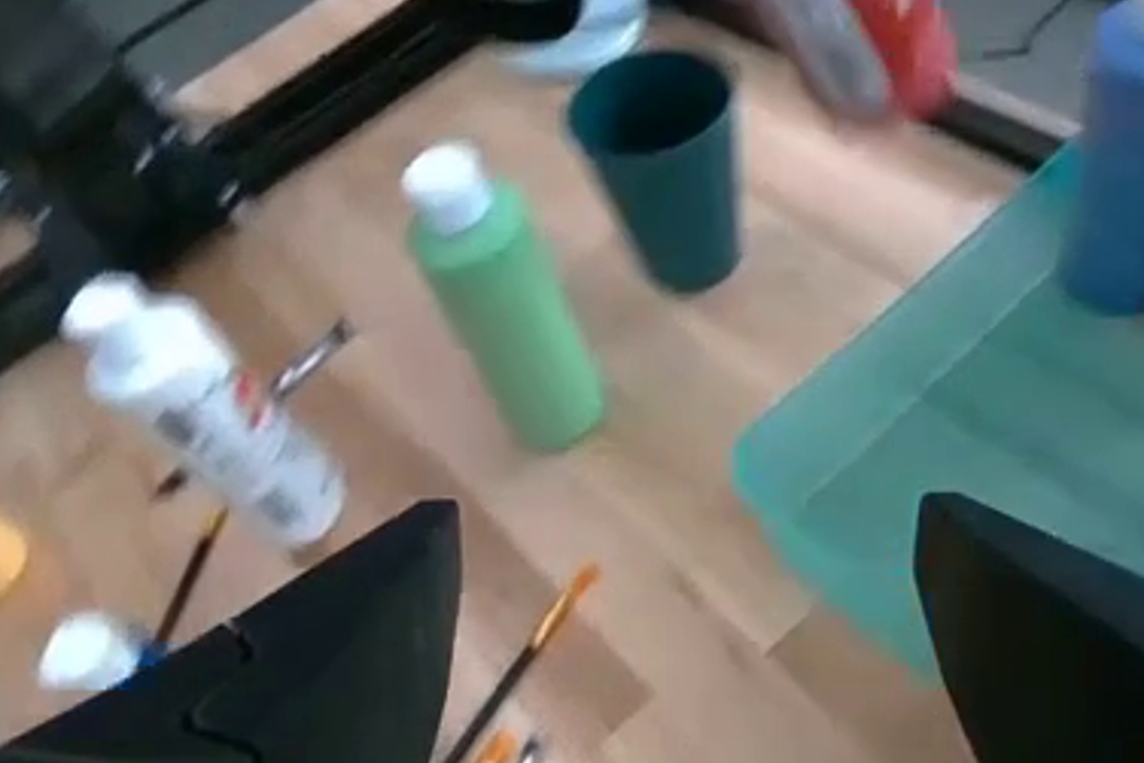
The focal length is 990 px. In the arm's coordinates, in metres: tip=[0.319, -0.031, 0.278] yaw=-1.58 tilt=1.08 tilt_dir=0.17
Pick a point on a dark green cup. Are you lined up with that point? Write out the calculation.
Dark green cup: pixel (658, 162)
Where the gripper would land if lowered vertically: below the image
Gap right in the image ~ -0.048 m
Gap up in the image ~ 0.290 m
Image right, in the arm's axes = (cos(yaw), sin(yaw)) = (cos(-1.58), sin(-1.58)) = (-0.009, -1.000)
Image up, in the arm's axes = (-sin(yaw), cos(yaw)) = (1.000, -0.009)
Move = gap right * image right + gap up * image up = -0.048 * (-0.009, -1.000) + 0.290 * (1.000, -0.009) = (0.290, 0.045) m
Target = tip + move = (0.319, -0.031) + (0.290, 0.045) = (0.609, 0.014) m
Distance to move = sqrt(0.290**2 + 0.045**2) = 0.293 m
Lined up (within 0.02 m)? 0.293 >= 0.02, so no
